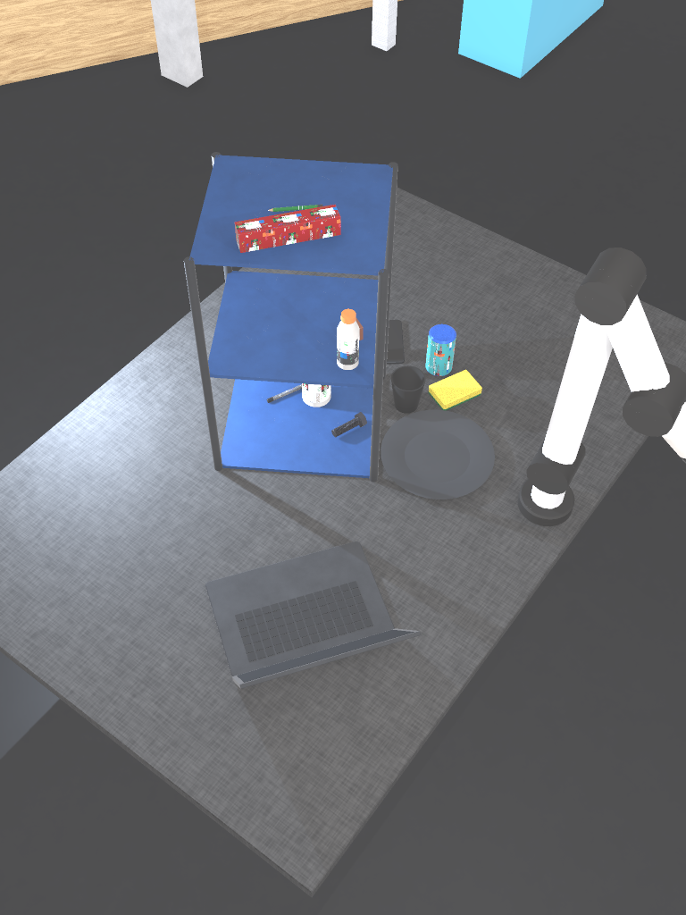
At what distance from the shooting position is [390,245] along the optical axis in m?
2.259

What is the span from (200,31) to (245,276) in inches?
114.89

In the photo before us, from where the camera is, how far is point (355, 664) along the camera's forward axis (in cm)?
212.1

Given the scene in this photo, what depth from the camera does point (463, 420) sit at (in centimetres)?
249.7

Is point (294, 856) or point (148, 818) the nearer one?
point (294, 856)

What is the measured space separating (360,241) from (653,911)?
1.745 m

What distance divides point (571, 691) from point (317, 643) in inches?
40.83

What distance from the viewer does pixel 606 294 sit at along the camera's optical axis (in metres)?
1.789

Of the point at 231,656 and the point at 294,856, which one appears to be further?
the point at 231,656

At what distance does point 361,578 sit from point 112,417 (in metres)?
0.741

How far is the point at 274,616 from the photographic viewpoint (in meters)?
2.172

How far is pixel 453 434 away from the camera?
248.3cm

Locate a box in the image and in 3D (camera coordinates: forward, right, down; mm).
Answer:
(288,228), at (1928, -100, -418)

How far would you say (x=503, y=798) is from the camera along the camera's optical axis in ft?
8.848

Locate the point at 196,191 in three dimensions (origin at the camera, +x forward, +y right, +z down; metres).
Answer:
(4.184, -0.579, -1.053)

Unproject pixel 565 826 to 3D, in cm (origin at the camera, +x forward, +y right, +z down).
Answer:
(265.4, 56.0, 92.6)

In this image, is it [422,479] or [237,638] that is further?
[422,479]

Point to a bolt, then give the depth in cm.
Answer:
(350, 424), 246.4 cm

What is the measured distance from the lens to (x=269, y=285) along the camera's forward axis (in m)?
2.337
